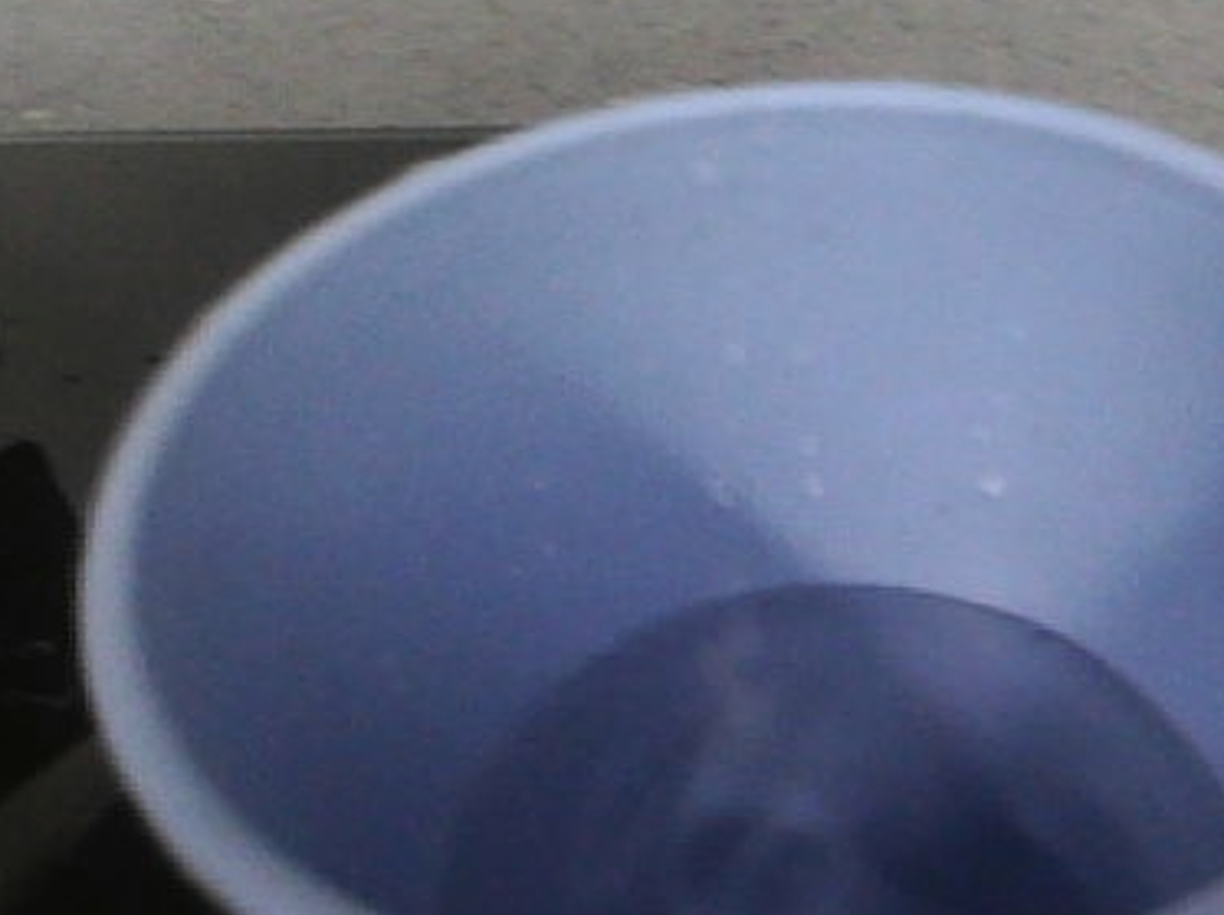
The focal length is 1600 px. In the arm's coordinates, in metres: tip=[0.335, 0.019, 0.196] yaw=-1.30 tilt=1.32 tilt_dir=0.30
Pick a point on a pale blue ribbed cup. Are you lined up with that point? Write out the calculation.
Pale blue ribbed cup: pixel (805, 427)
Going straight down, the gripper lands at: (805, 877)
Offset right in the image ≈ 0.003 m
Offset up in the image ≈ 0.029 m
Image right, in the arm's axes = (cos(yaw), sin(yaw)) = (cos(-1.30), sin(-1.30)) = (0.267, -0.964)
Image up, in the arm's axes = (-sin(yaw), cos(yaw)) = (0.964, 0.267)
Move = offset right * image right + offset up * image up = 0.003 * (0.267, -0.964) + 0.029 * (0.964, 0.267) = (0.029, 0.005) m
Target = tip + move = (0.335, 0.019) + (0.029, 0.005) = (0.364, 0.024) m
Length of the move = sqrt(0.029^2 + 0.005^2) = 0.029 m
Lined up (within 0.02 m)? 0.029 >= 0.02, so no
